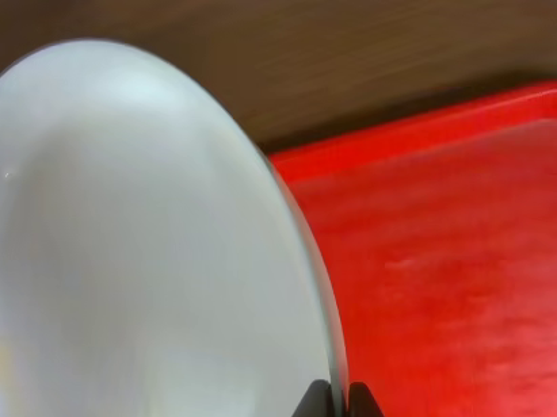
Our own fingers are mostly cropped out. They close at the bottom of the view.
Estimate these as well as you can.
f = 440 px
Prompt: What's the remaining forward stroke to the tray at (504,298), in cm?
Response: 13.0 cm

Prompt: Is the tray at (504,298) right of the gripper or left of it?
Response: Right

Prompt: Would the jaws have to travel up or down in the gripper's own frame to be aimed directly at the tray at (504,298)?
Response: Down

